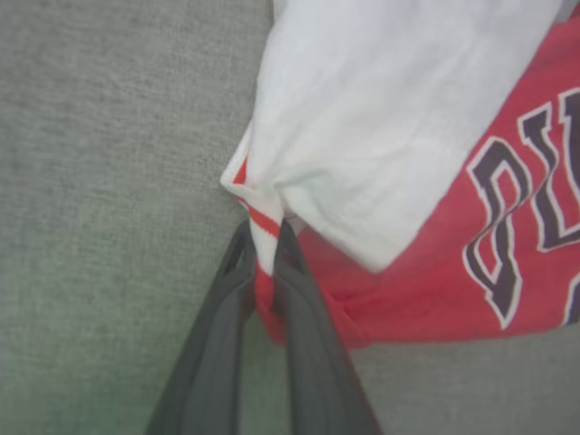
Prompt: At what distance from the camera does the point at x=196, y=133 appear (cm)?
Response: 10.3

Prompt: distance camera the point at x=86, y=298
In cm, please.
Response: 8.8

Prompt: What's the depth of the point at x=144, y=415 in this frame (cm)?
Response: 9.0

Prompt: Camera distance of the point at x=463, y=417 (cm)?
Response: 12.5

